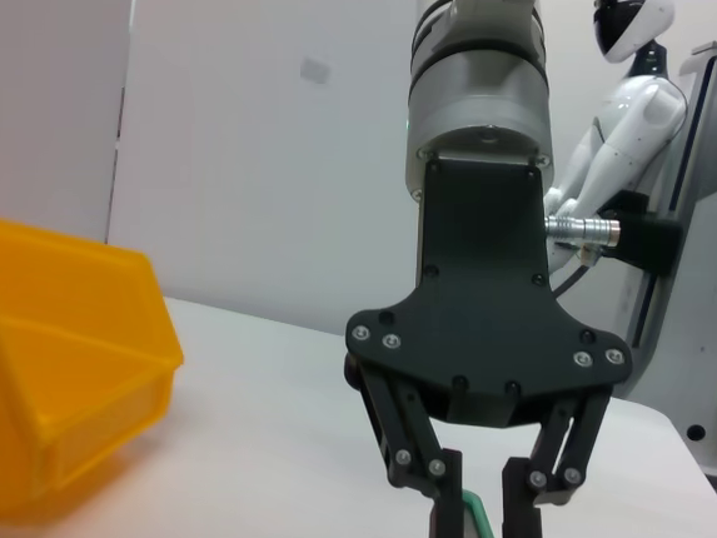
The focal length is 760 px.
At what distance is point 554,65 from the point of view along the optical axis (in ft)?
7.982

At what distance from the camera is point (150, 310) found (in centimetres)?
46.3

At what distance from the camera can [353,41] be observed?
0.774 m

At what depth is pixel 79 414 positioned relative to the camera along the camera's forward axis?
0.371 meters

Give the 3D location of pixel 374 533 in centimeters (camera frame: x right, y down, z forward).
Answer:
(0.9, 14.9, 43.1)

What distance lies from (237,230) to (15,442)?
0.486 meters

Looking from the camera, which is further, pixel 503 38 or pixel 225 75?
pixel 225 75

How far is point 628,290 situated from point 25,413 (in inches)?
76.72

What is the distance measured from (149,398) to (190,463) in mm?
55

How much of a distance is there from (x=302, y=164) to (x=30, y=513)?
1.590 ft

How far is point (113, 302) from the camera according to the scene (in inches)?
18.35

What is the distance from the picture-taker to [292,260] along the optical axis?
819mm

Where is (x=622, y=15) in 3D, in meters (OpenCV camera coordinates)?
(0.646, -0.622, 1.911)

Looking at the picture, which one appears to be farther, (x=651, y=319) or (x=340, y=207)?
(x=651, y=319)

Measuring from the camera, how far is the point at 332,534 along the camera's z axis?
1.384 ft

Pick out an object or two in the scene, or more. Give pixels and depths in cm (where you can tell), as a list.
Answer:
- knife (481, 526)
- bin (43, 367): 48.0 cm

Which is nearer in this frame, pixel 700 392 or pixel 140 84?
pixel 140 84

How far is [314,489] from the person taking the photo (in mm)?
467
